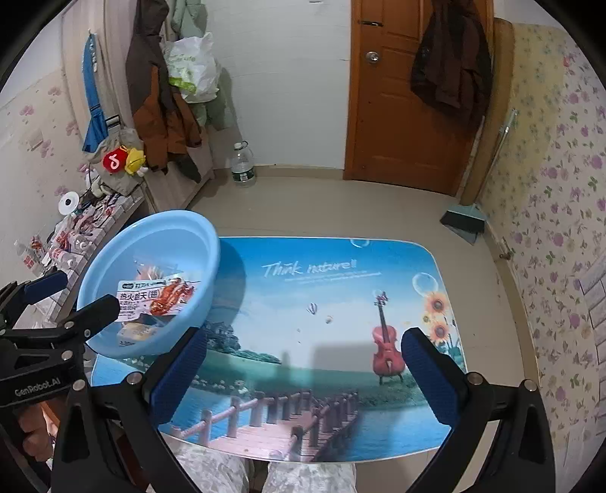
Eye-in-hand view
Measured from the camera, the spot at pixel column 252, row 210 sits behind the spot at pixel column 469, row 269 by 35.1 cm.
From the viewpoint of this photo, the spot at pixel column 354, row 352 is 28.7 cm away.
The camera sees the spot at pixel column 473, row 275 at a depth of 102.8 cm.
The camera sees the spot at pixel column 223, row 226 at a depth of 132.3 cm.
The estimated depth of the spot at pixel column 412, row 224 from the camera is 129.7 cm.
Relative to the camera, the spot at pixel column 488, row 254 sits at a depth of 111.6 cm.
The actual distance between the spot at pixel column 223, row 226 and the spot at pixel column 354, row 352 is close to 121.6 cm.
